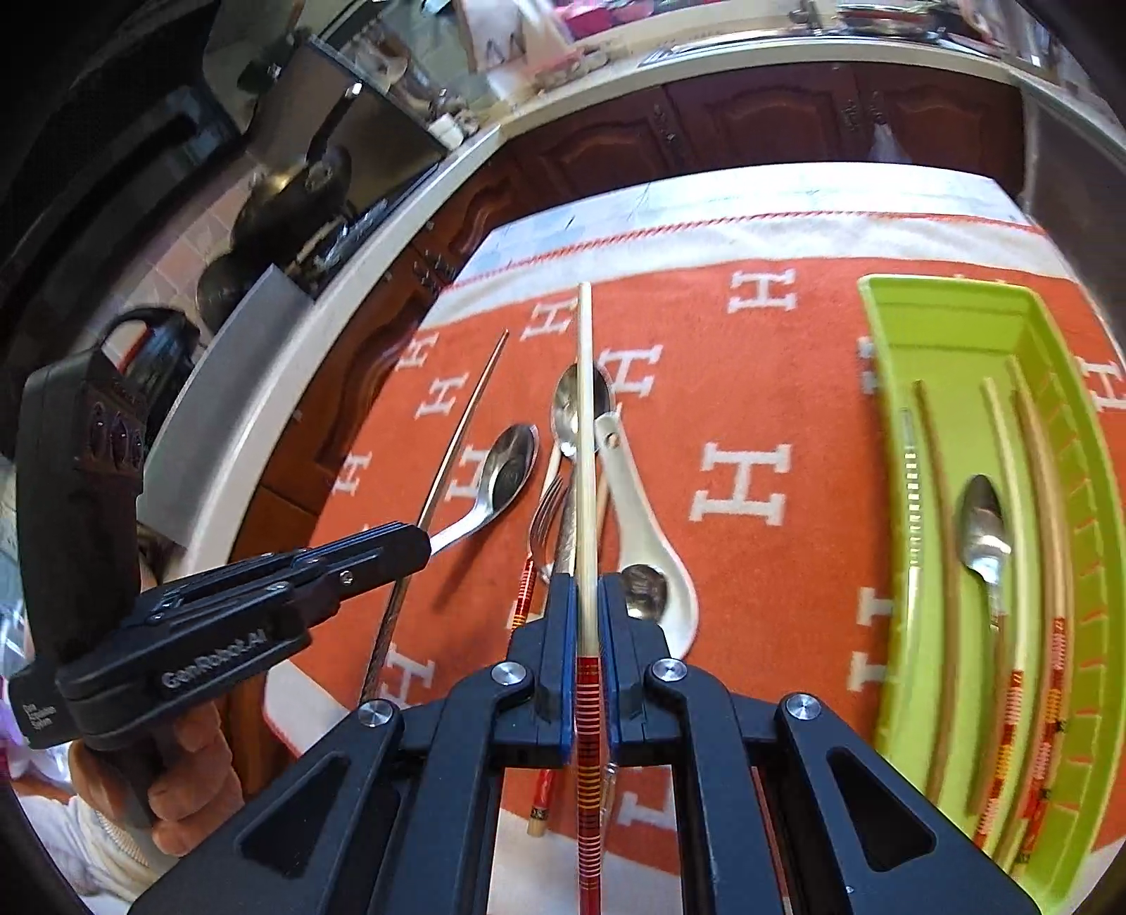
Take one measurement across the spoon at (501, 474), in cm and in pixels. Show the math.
Real span ≈ 9.0 cm
Endpoints: (456, 542), (534, 426)
Span in the image = sqrt((534 - 456)^2 + (542 - 426)^2) = 140 px
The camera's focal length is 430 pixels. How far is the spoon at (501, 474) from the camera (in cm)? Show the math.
Depth = focal length * real span / span in the image = 430 * 9.0 / 140 = 27.6 cm
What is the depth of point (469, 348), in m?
0.383
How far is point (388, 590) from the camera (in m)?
0.281
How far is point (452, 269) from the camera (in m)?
0.634
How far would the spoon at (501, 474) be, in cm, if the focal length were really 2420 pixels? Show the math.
Depth = focal length * real span / span in the image = 2420 * 9.0 / 140 = 155.6 cm
